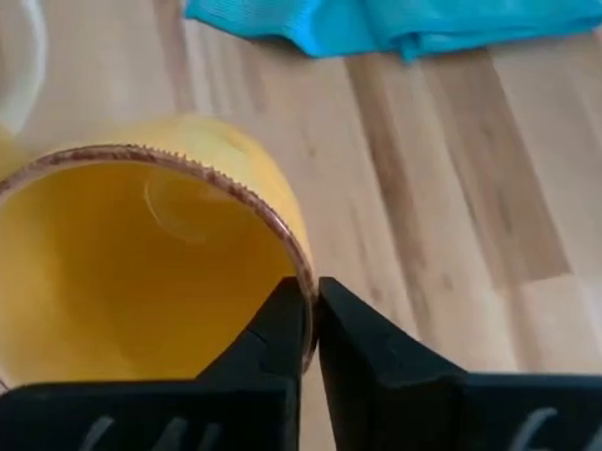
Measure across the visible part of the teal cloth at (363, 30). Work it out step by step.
Physical size ≈ 21.9 cm
Edge pixels: (223, 30), (590, 30)
Size in pixels = 590 - 223 = 367 px
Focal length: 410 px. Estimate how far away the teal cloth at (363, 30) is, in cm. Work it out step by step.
Depth = focal length * physical size / size in pixels = 410 * 21.9 / 367 = 24.5 cm
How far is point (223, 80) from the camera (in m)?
0.226
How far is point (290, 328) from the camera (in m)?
0.075
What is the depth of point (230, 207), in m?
0.145
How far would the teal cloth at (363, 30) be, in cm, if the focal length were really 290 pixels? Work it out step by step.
Depth = focal length * physical size / size in pixels = 290 * 21.9 / 367 = 17.3 cm
